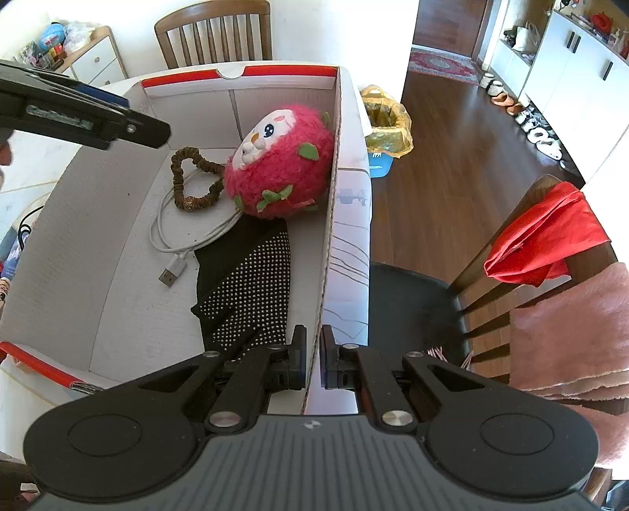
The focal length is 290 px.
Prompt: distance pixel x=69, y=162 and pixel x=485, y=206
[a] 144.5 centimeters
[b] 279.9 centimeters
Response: a

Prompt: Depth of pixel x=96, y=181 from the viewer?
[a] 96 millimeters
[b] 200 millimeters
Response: b

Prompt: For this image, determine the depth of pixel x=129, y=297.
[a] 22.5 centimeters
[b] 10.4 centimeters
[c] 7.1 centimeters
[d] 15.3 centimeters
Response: a

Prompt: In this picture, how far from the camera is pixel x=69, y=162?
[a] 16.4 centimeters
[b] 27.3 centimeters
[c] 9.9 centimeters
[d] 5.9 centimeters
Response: a

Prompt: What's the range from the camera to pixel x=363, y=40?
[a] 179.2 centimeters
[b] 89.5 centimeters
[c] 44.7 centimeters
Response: b

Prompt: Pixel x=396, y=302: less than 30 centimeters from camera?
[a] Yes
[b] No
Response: b

